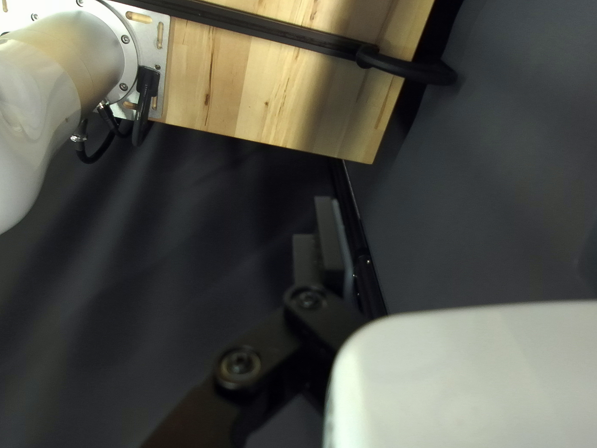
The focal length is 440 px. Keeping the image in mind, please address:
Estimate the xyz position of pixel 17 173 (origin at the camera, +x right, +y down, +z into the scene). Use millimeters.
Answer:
(-187, -34, 287)

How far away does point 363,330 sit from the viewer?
79 millimetres

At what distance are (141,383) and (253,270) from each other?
0.775 feet

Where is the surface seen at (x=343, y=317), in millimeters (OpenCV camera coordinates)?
(10, 21, 98)

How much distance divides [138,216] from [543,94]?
592 mm

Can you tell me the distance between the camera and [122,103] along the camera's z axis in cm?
53.0

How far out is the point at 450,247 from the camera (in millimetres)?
567

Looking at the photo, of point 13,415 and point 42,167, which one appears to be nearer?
point 42,167

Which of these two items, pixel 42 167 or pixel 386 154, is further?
pixel 386 154

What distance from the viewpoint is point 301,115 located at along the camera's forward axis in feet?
1.841

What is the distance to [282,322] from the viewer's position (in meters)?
0.104

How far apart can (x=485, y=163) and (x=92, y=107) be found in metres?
0.431

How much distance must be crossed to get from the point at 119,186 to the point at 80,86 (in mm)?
401

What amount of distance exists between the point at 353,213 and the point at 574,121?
0.462 m

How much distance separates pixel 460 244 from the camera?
1.797ft

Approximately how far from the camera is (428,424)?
0.209ft

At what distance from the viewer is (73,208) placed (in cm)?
70.6

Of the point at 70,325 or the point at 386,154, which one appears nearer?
the point at 70,325

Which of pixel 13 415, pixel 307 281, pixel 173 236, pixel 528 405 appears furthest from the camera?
pixel 173 236

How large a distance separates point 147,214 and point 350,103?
38.8cm

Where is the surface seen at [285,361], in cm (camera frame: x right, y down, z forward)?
(-0.3, 3.0, 9.5)

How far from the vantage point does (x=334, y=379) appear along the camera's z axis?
74 mm

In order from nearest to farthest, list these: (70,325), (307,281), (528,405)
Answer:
(528,405) → (307,281) → (70,325)
